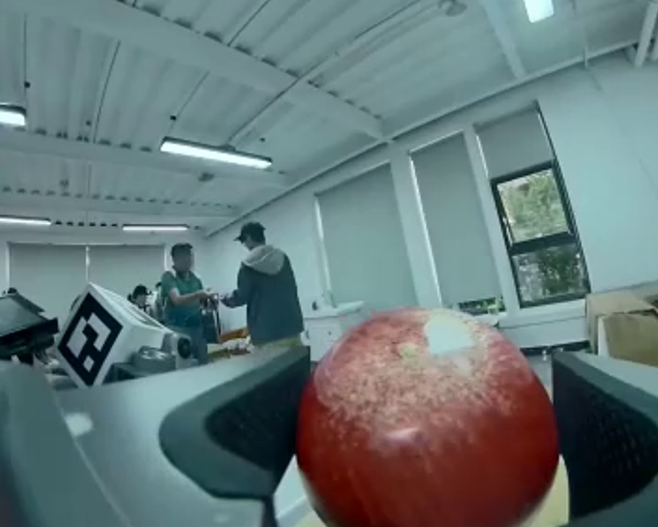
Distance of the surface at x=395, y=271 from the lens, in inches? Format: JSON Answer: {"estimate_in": 138}
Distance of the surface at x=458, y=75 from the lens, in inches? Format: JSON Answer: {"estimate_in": 84}
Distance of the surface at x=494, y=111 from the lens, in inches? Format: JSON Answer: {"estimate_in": 91}
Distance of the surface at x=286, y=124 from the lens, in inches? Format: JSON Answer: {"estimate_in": 116}
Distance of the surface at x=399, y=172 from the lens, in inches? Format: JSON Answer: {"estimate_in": 128}
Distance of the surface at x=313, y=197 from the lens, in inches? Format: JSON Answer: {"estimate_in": 170}
